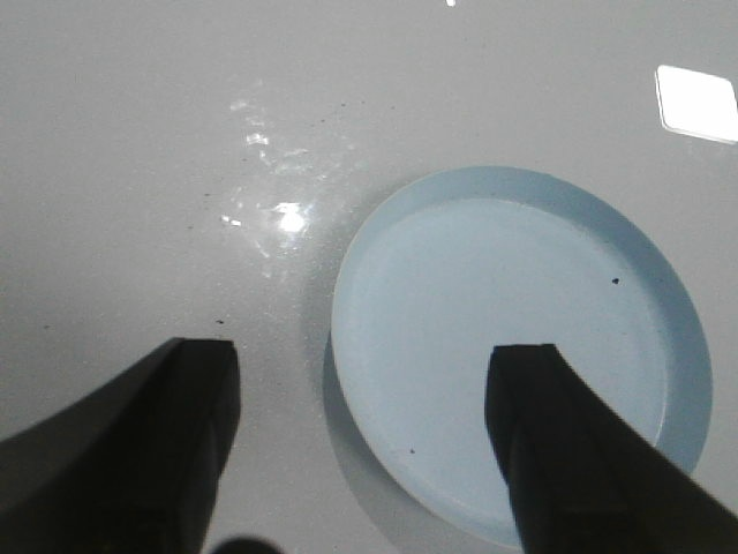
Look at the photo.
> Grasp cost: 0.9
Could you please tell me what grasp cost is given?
The grasp cost is 0.9.
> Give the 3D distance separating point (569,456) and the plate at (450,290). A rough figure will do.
215mm
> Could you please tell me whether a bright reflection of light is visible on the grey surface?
Yes, there is one.
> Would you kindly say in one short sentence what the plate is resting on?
The plate is on a grey, slightly shiny surface.
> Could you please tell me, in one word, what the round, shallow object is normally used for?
Eating
